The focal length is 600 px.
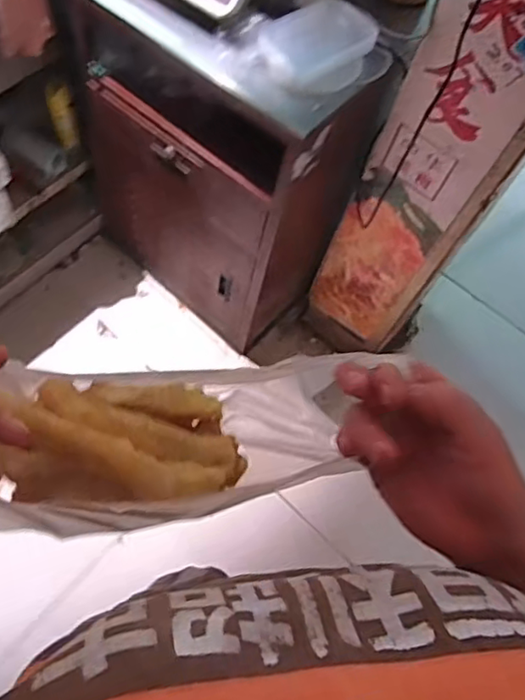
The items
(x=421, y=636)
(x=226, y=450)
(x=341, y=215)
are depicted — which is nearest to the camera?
(x=421, y=636)

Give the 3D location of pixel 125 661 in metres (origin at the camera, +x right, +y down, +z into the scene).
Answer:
(-0.058, 0.120, 0.256)

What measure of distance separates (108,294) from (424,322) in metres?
0.88

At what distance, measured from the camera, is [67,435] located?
51.9cm

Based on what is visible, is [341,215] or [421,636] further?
[341,215]

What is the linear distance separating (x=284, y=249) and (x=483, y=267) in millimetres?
1146

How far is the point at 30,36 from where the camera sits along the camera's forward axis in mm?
957

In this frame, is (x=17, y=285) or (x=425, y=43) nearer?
(x=425, y=43)

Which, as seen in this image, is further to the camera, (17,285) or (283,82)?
(17,285)

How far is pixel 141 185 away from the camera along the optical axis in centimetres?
129.7

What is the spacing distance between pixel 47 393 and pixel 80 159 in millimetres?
1004

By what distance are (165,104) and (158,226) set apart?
34.3cm

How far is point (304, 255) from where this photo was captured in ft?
4.33

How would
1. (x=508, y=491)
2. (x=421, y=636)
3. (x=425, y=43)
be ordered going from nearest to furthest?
(x=421, y=636)
(x=508, y=491)
(x=425, y=43)

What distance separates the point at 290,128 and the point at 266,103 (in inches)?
2.38

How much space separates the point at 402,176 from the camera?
3.431 feet

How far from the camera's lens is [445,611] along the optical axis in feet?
0.96

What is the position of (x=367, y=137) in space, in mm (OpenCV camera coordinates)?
(199, -429, 1163)

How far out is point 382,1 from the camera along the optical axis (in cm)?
102.1

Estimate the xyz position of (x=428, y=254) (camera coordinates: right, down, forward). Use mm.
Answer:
(299, -193, 1157)

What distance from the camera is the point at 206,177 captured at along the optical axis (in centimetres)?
110.4

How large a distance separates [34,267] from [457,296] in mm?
1153

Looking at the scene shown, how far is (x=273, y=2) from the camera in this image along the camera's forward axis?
3.028 ft
